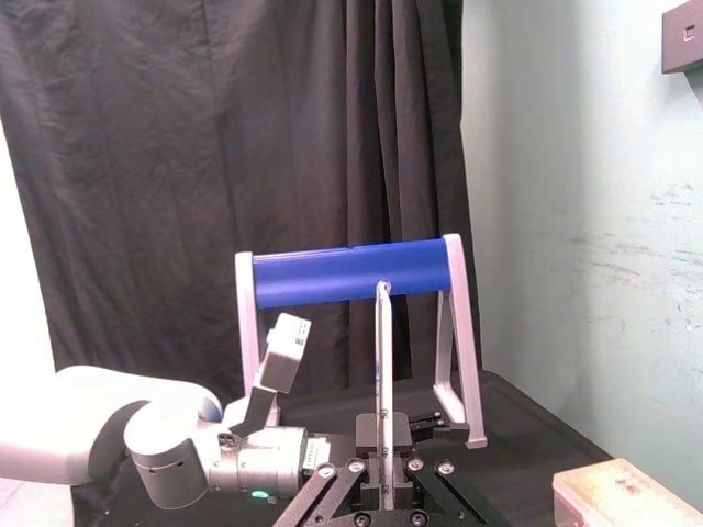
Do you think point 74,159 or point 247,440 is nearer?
point 247,440

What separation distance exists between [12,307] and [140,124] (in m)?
0.693

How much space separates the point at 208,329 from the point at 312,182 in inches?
21.42

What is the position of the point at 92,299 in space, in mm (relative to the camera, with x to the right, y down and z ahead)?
(-816, 89, 1333)

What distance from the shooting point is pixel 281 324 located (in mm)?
306

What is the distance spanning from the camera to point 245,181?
48.38 inches

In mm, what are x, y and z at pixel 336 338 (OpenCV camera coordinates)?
(-52, 186, 1180)

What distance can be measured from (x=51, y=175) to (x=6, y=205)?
0.508 feet

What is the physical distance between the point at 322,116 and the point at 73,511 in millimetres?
1483

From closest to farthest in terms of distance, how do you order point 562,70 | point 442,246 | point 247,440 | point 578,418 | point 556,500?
point 247,440 < point 556,500 < point 442,246 < point 562,70 < point 578,418

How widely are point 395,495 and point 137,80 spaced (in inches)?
55.41

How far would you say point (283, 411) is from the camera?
0.715 metres

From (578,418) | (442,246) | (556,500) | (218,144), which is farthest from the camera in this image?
(218,144)

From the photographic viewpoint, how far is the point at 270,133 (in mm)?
1204

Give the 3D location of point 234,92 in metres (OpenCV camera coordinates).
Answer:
(-0.336, -0.494, 1.194)

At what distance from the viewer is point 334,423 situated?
66.4cm

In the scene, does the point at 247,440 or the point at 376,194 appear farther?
the point at 376,194

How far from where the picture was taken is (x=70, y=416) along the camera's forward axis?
0.373m

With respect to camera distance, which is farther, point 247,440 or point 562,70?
point 562,70

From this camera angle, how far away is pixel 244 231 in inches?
49.16

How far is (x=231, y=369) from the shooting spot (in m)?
1.309

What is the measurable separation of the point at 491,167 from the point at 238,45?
77.7 cm

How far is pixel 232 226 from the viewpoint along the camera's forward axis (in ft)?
4.105
